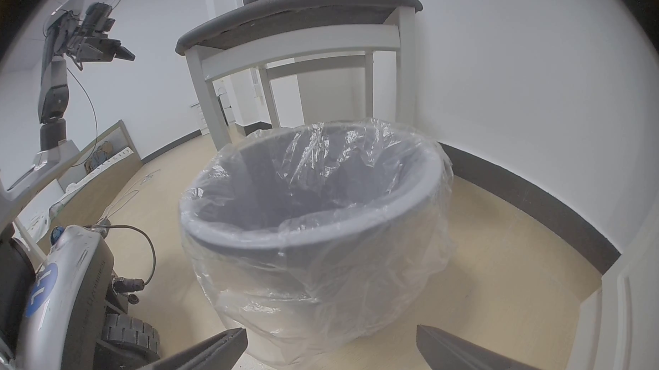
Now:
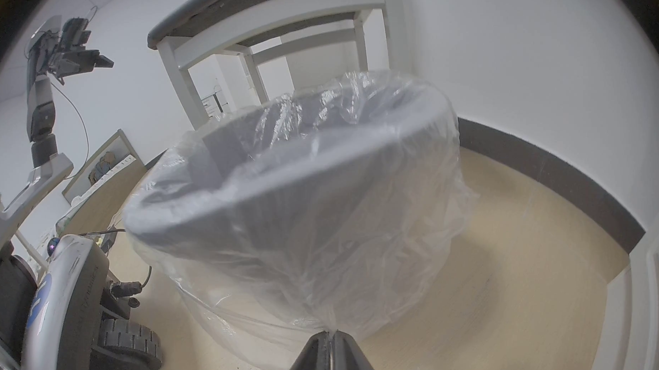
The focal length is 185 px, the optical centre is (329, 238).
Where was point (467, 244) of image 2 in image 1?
[450, 264]
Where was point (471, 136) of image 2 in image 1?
[461, 164]
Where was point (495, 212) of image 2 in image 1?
[477, 237]
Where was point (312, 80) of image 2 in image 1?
[319, 98]
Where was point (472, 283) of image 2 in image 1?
[452, 298]
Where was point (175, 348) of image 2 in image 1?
[174, 345]
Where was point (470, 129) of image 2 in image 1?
[461, 158]
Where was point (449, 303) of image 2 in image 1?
[431, 314]
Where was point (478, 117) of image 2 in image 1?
[469, 148]
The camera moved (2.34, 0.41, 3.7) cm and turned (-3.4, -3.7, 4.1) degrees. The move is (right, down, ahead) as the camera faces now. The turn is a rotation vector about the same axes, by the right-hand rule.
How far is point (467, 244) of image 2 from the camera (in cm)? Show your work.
Match in image 1: (450, 264)
Lens distortion: too large to triangulate
Depth ≈ 27.7 cm
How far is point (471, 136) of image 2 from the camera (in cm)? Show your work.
Match in image 1: (461, 164)
Lens distortion: too large to triangulate
Depth ≈ 44.1 cm
